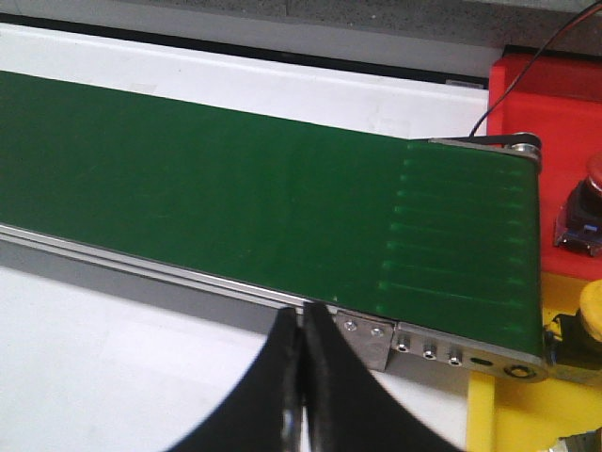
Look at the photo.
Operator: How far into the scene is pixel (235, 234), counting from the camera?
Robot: approximately 30.1 centimeters
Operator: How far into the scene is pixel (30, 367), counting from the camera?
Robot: approximately 32.6 centimeters
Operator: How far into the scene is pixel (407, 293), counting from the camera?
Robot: approximately 27.0 centimeters
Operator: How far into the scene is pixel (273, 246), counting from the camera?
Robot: approximately 29.5 centimeters
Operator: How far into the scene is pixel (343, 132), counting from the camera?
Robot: approximately 35.6 centimeters
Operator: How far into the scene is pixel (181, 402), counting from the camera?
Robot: approximately 30.8 centimeters
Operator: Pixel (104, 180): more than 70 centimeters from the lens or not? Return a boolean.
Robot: false
